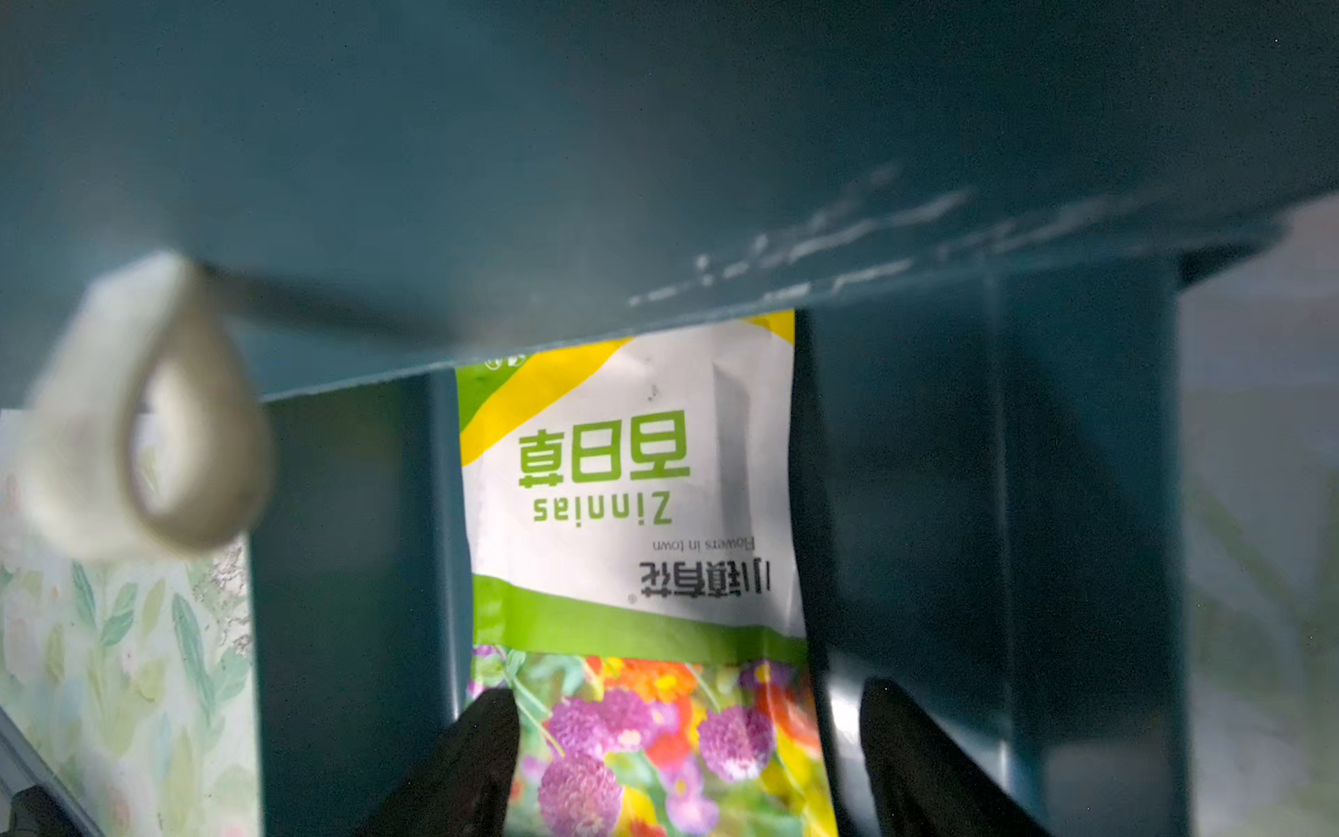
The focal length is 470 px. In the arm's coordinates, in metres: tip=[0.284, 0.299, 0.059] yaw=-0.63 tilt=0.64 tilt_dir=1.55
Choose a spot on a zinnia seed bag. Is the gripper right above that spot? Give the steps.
Zinnia seed bag: pixel (639, 620)
Spot straight below the gripper: (725, 644)
Error right in the picture ~ -0.025 m
Error up in the picture ~ 0.003 m
Picture right, in the arm's axes = (cos(yaw), sin(yaw)) = (cos(-0.63), sin(-0.63)) = (0.808, -0.589)
Picture up, in the arm's axes = (-sin(yaw), cos(yaw)) = (0.589, 0.808)
Move = error right * picture right + error up * picture up = -0.025 * (0.808, -0.589) + 0.003 * (0.589, 0.808) = (-0.018, 0.017) m
Goal = tip + move = (0.284, 0.299) + (-0.018, 0.017) = (0.266, 0.316) m
Length of the move = sqrt((-0.018)**2 + 0.017**2) = 0.025 m
Lined up (within 0.02 m)? 0.025 >= 0.02, so no
